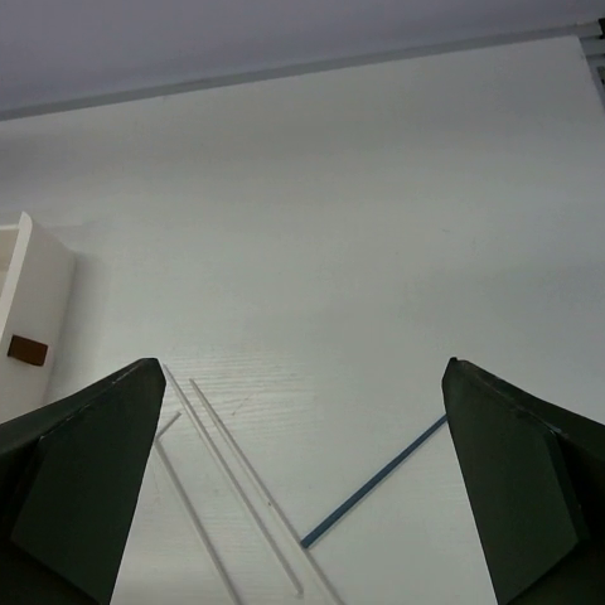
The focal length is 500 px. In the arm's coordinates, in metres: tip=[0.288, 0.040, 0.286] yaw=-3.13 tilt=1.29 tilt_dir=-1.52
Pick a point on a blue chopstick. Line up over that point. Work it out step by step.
Blue chopstick: pixel (371, 484)
Going straight down, the gripper lands at: (360, 469)
Error right in the picture ≈ 0.008 m
Error up in the picture ≈ -0.012 m
Picture right, in the arm's axes = (cos(yaw), sin(yaw)) = (cos(-3.13), sin(-3.13)) = (-1.000, -0.012)
Picture up, in the arm's axes = (-sin(yaw), cos(yaw)) = (0.012, -1.000)
Move = error right * picture right + error up * picture up = 0.008 * (-1.000, -0.012) + (-0.012) * (0.012, -1.000) = (-0.008, 0.012) m
Goal = tip + move = (0.288, 0.040) + (-0.008, 0.012) = (0.280, 0.052) m
Length of the move = sqrt((-0.008)^2 + 0.012^2) = 0.014 m
Lined up before moving (within 0.02 m)? 0.014 < 0.02, so yes
